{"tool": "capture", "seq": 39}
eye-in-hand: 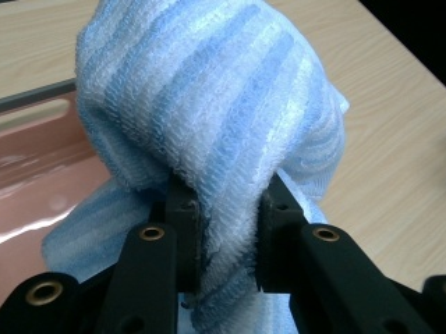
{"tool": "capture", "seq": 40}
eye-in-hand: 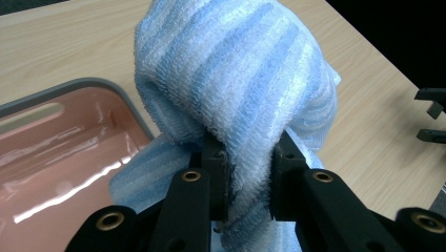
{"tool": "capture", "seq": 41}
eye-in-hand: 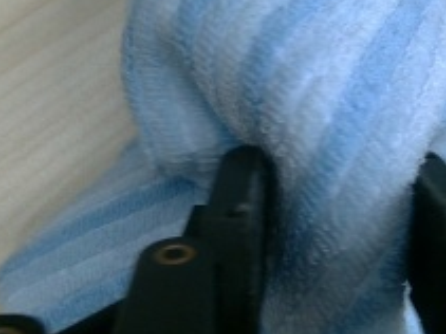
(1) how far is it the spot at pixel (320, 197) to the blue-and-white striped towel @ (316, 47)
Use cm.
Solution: 2.9
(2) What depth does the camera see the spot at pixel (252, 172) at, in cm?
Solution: 8.8
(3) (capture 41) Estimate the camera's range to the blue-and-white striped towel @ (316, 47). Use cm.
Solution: 8.8
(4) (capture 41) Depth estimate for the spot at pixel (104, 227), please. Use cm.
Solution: 14.8
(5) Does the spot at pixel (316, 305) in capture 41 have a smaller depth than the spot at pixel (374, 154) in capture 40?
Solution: yes
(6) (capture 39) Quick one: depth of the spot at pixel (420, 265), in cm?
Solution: 37.6
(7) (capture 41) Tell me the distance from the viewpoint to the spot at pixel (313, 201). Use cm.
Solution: 8.7
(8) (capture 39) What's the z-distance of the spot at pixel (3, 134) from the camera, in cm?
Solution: 23.7
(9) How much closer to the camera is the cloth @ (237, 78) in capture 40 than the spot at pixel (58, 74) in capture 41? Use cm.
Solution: 8.4
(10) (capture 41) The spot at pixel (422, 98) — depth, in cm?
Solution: 8.7
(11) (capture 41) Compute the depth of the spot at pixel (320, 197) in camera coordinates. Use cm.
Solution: 8.6
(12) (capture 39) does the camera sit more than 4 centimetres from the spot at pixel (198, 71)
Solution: yes
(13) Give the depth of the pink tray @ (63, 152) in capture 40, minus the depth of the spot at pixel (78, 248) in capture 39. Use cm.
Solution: 16.3
